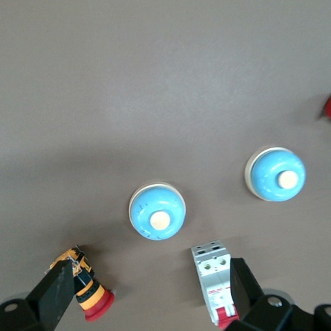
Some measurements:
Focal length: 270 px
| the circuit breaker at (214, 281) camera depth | 27.2 cm. |
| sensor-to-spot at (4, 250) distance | 30.2 cm. |
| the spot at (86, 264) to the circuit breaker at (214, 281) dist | 14.3 cm. |
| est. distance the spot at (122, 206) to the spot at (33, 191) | 10.0 cm. |
